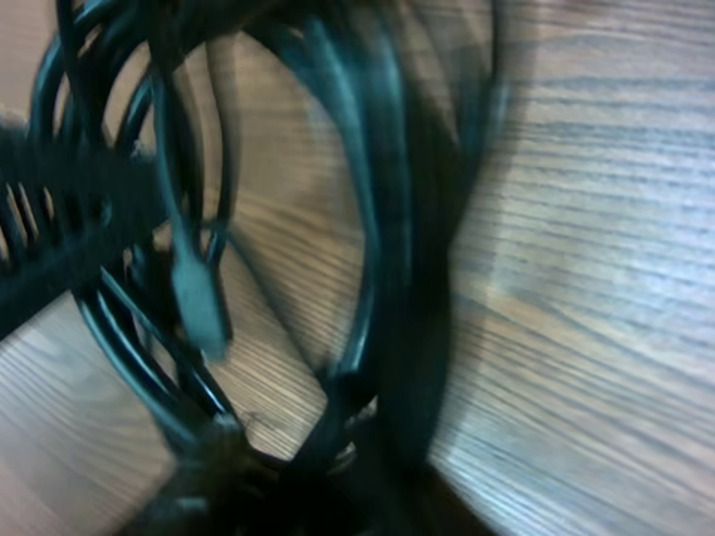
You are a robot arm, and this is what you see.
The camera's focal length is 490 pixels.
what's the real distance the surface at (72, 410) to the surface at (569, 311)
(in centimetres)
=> Around 34.9 cm
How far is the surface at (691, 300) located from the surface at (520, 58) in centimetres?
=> Around 13.0 cm
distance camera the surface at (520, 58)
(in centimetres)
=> Around 23.3 cm
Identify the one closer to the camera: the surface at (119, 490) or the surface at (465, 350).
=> The surface at (465, 350)
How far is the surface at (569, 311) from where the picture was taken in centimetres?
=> Around 22.4 cm
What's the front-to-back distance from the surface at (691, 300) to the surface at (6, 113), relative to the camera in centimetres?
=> Around 18.2 cm
